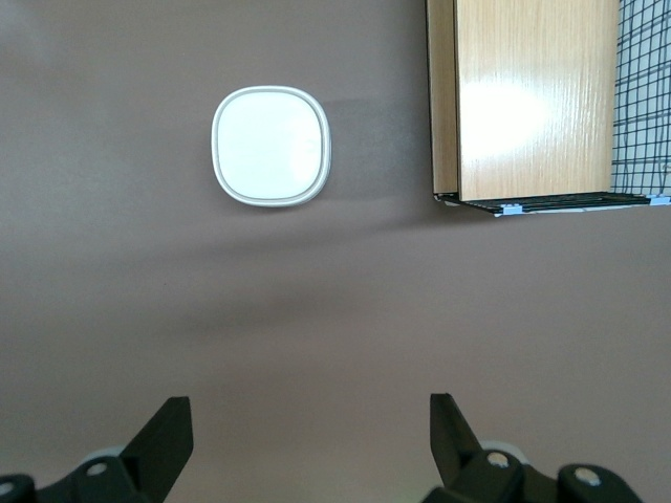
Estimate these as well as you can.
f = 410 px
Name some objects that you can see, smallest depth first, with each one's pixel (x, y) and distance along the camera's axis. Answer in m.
- black wire mesh basket: [642, 132], 0.372 m
- light wooden box: [522, 93], 0.402 m
- white plastic container: [271, 145], 0.445 m

